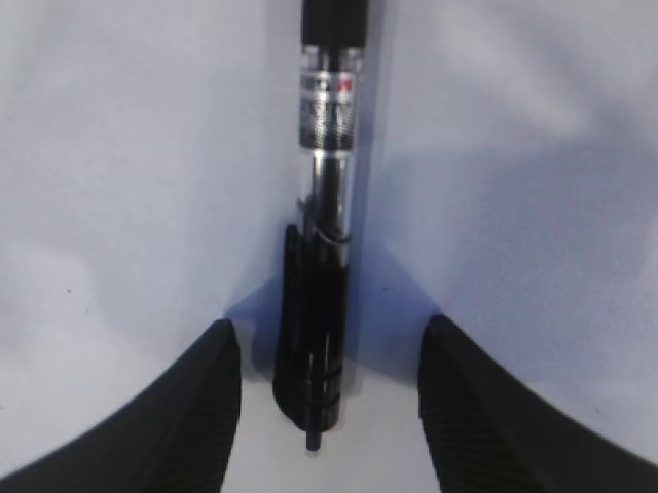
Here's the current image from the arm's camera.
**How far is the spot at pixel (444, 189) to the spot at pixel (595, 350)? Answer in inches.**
2.1

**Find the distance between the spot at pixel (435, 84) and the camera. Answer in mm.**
96

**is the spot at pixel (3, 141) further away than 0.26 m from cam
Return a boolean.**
false

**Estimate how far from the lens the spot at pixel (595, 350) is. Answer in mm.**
117

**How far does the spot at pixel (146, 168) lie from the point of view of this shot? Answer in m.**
0.107

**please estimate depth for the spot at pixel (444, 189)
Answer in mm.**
104

